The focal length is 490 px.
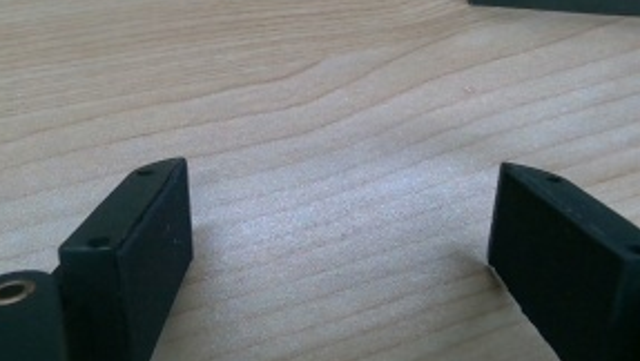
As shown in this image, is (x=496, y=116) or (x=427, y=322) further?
(x=496, y=116)

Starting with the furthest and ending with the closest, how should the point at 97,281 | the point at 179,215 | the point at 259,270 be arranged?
the point at 259,270 → the point at 179,215 → the point at 97,281

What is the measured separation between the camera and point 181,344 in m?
0.100

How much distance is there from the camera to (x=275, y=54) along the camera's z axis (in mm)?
137

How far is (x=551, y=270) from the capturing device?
3.12 inches

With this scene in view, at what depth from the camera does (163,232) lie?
0.256 ft

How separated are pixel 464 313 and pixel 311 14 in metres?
0.094

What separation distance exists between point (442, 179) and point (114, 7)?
0.107 metres

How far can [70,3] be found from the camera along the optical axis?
0.140m

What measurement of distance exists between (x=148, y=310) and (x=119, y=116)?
68 mm

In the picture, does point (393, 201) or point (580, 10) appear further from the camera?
point (580, 10)

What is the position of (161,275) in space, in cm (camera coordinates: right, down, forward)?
(-2.6, 1.5, 7.7)

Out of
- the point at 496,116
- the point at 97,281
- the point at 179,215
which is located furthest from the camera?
the point at 496,116

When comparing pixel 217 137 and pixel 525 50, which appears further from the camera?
pixel 525 50

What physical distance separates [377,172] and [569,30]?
8.0cm

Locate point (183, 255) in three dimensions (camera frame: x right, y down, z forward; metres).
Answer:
(-0.026, 0.014, 0.093)

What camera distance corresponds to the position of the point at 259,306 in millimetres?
105

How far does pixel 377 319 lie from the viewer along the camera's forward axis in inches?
4.16

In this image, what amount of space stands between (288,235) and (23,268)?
2.34 inches

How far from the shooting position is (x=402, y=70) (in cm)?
13.7

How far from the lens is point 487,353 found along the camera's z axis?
104 millimetres

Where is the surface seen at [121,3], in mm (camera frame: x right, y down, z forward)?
(-60, -54, 142)

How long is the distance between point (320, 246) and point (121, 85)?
0.069 metres
